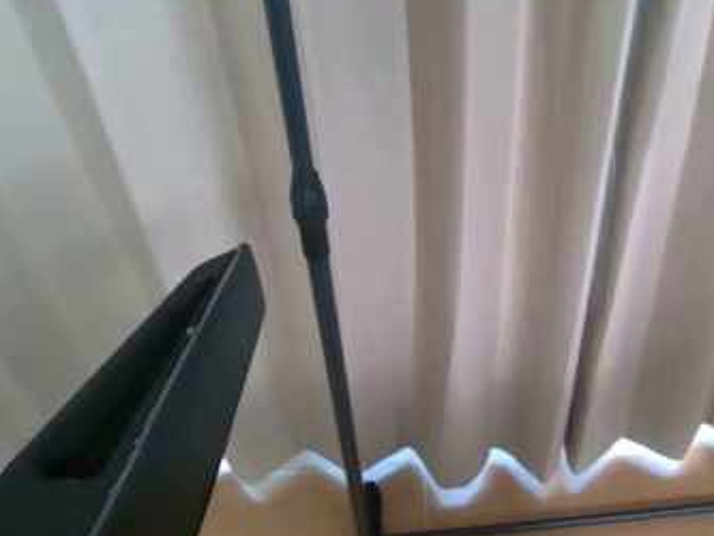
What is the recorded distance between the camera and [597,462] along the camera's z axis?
1.39m

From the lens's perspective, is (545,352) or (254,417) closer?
(545,352)

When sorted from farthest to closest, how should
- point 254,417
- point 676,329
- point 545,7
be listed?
point 254,417, point 676,329, point 545,7

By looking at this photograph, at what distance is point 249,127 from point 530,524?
0.89m

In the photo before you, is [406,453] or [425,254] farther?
[406,453]

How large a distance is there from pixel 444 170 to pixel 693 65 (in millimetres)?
338

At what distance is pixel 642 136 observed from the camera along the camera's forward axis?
32.90 inches

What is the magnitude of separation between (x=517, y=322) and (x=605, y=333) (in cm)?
15.4

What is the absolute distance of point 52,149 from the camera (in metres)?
0.96

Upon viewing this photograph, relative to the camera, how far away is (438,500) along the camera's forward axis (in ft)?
4.53

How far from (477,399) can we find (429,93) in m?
0.59

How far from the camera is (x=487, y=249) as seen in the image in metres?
1.03

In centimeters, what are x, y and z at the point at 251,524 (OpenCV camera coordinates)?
(-20.2, 50.2, 141.0)

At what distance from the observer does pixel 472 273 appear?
3.417 feet

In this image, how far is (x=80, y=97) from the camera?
88.8 centimetres

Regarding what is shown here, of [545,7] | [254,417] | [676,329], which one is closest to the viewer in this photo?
[545,7]

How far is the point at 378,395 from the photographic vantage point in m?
1.27

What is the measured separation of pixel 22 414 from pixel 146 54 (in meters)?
0.81

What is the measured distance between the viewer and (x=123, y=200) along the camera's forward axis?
3.255 feet

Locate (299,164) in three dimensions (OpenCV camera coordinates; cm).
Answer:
(-5.1, -9.5, 66.7)

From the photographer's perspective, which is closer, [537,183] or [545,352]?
[537,183]

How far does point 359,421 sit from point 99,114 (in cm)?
69.9

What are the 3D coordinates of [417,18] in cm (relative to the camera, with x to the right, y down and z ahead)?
(7.0, -28.5, 81.7)
